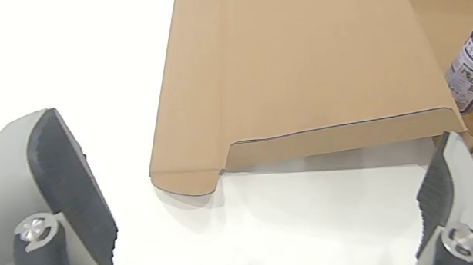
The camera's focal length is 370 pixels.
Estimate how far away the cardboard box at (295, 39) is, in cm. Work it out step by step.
Real span ≈ 26.7 cm
Endpoints: (163, 73), (411, 11)
Span in the image = √((411 - 163)² + (73 - 11)²) = 256 px
Depth = focal length · real span / span in the image = 370 · 26.7 / 256 = 38.6 cm
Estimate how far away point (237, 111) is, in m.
0.360
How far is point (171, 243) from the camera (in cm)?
29.6
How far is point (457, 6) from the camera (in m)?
0.489
